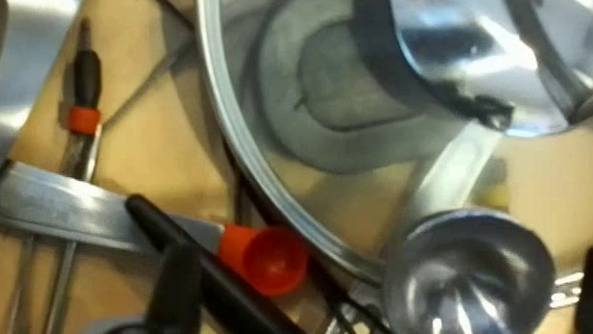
- How far away from the viewer does the spot at pixel [448, 44] sit?
(a) 7 inches
(b) 4 inches
- a
- distance from camera to the spot at pixel [488, 325]?
(a) 7 inches
(b) 14 inches
(c) 27 inches
- a
- Please compute the straight-line distance between the spot at pixel [448, 44] and the spot at pixel [147, 55].
(a) 5 inches
(b) 3 inches
- b
- distance camera the spot at pixel [339, 283]
(a) 5 inches
(b) 3 inches
(c) 1 inch
(d) 8 inches
- d
- Please determine how far apart the spot at pixel [331, 62] and the spot at pixel [64, 12] are.
(a) 3 inches
(b) 6 inches
- a
- What's the range from the camera to the spot at pixel [147, 55]?
(a) 17 inches
(b) 8 inches
- b
- Quick one: depth of the spot at pixel [64, 12]?
(a) 4 inches
(b) 15 inches
(c) 30 inches
(d) 7 inches
- d
